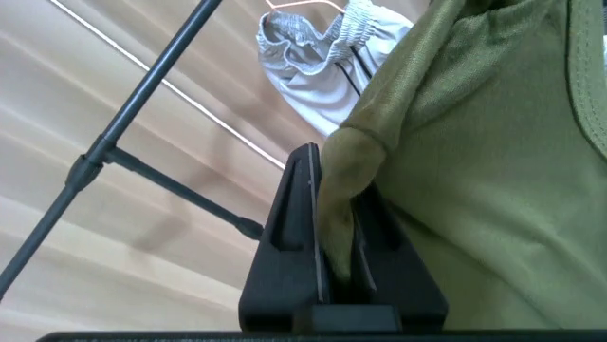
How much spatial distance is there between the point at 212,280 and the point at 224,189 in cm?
26.1

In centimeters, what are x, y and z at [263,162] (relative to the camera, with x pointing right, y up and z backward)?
(-9.2, 1.6, -75.5)

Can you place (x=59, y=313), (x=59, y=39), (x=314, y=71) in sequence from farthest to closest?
(x=59, y=313)
(x=59, y=39)
(x=314, y=71)

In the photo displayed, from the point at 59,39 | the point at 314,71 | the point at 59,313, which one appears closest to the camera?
the point at 314,71

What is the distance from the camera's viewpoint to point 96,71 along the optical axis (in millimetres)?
560

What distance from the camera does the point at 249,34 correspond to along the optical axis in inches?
25.63

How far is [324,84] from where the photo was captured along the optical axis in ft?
1.398

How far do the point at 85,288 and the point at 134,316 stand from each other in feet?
0.464

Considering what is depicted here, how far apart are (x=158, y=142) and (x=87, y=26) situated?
9.35 inches

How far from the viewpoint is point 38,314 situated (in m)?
0.651

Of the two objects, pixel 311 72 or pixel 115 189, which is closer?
pixel 311 72

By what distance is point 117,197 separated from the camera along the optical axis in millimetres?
645

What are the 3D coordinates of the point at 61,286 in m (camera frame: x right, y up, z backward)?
(-0.517, -0.253, -0.655)

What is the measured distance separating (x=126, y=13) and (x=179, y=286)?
2.047ft

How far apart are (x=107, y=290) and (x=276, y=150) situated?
51.0 cm

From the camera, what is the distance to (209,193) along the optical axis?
0.742m

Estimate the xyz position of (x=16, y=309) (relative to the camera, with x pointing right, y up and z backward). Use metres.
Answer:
(-0.588, -0.290, -0.629)

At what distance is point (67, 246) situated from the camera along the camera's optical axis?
0.635m

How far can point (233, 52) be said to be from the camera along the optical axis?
65.0cm

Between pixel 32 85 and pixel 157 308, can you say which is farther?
pixel 157 308

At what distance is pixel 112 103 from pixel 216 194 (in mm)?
294

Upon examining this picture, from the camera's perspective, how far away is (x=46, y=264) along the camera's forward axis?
0.630 meters

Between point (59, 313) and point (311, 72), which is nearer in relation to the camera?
point (311, 72)
